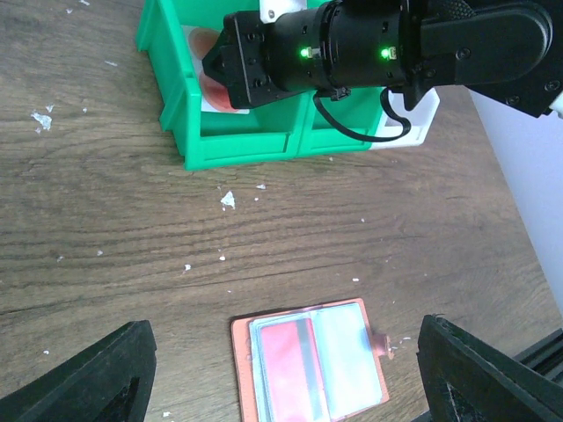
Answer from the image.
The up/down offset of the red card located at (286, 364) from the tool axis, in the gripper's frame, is 6.9 inches down.
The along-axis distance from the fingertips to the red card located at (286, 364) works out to 5.7 inches.
